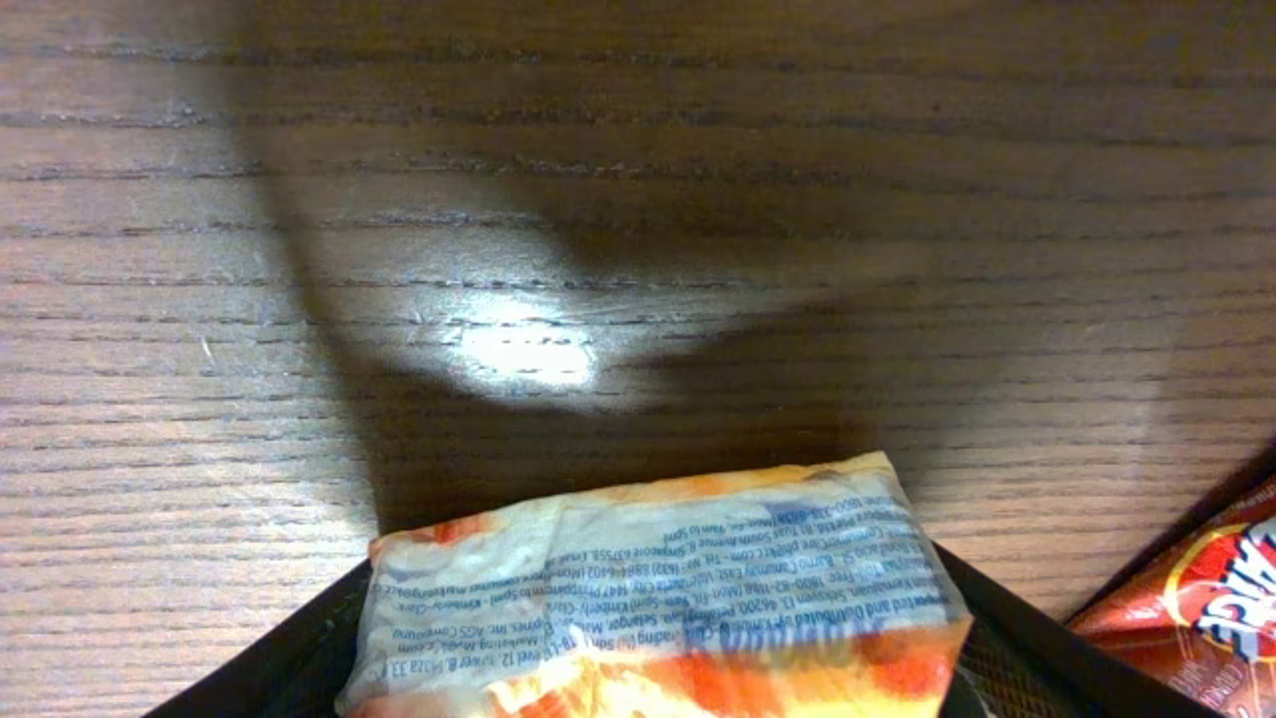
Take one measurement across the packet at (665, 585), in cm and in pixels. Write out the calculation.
Real span ≈ 6.7 cm
Endpoints: (369, 585), (954, 585)
Span in the image = 954 − 369 = 585 px
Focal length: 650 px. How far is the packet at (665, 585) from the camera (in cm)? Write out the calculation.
Depth = focal length × real span / span in the image = 650 × 6.7 / 585 = 7.4 cm
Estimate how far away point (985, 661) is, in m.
0.063
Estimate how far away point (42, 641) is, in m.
0.103
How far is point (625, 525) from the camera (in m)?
0.082
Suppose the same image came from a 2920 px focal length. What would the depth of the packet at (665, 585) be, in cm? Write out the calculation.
Depth = focal length × real span / span in the image = 2920 × 6.7 / 585 = 33.4 cm
